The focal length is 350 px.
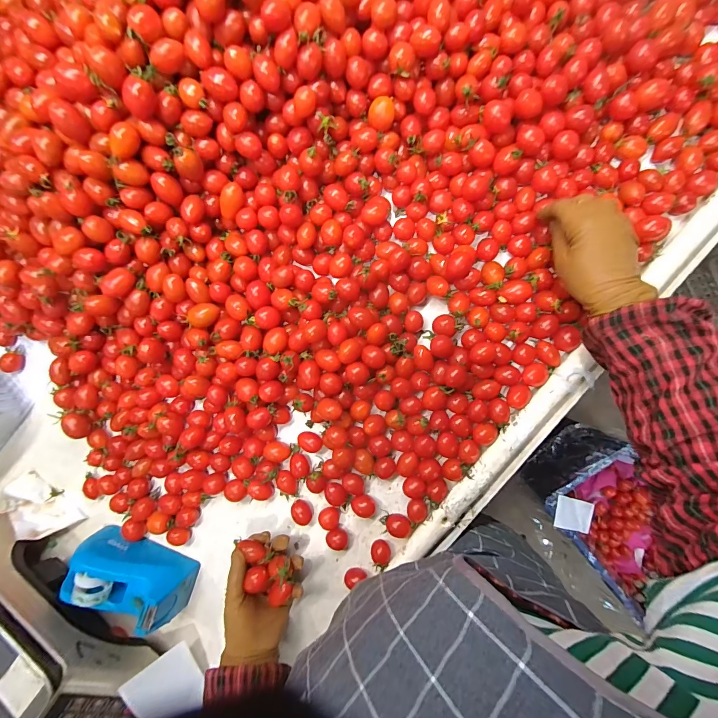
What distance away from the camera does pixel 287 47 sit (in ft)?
1.16

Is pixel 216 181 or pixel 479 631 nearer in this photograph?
pixel 479 631

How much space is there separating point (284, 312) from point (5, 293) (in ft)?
1.17

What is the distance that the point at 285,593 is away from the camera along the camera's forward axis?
399mm

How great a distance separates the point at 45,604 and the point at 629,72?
900 millimetres

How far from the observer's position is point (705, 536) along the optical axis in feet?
0.76

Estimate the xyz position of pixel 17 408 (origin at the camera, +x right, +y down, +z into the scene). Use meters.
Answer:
(-0.479, 0.070, 0.494)

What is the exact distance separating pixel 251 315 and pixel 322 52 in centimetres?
28.4

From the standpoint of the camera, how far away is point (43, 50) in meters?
0.38

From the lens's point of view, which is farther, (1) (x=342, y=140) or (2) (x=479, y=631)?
(1) (x=342, y=140)

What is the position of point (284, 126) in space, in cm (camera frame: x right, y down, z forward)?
(-8.6, -26.7, 40.6)

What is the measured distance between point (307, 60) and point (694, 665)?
53.9cm

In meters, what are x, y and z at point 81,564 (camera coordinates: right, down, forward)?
(-0.328, 0.242, 0.417)

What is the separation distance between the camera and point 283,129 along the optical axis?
40.6cm

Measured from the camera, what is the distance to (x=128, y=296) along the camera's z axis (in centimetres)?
42.0

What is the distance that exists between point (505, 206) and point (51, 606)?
71.3cm

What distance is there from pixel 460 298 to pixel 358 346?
129 millimetres

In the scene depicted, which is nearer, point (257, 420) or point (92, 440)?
point (257, 420)

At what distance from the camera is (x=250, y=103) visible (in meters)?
0.38

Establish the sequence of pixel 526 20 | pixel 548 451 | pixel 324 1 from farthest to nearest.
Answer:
pixel 548 451, pixel 526 20, pixel 324 1

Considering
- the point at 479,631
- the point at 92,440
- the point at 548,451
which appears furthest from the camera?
the point at 548,451

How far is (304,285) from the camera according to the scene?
16.60 inches

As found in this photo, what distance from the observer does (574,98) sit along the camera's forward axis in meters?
0.39
